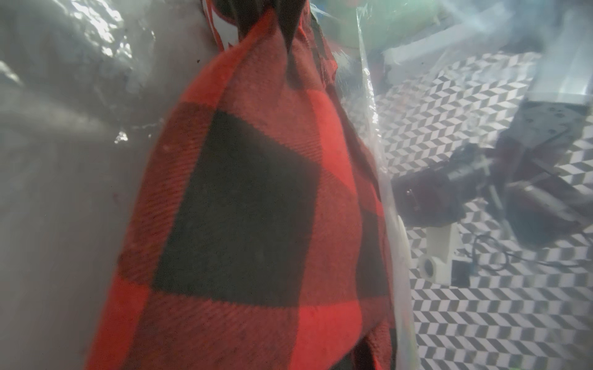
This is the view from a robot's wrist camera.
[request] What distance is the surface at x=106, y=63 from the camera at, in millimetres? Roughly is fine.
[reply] approx. 79 mm
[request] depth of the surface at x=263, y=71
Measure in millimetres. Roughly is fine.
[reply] approx. 78 mm
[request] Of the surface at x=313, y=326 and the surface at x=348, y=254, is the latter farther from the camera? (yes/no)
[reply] yes
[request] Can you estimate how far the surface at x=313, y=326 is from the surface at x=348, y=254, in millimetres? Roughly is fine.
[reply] approx. 30 mm
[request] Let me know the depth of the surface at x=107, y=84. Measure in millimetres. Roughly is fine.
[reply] approx. 77 mm
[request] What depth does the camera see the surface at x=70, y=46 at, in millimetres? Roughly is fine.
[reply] approx. 70 mm
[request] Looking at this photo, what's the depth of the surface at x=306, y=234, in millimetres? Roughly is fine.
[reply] approx. 71 mm
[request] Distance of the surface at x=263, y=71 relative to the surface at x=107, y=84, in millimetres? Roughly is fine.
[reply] approx. 58 mm
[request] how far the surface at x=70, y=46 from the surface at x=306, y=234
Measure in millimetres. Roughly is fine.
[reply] approx. 100 mm
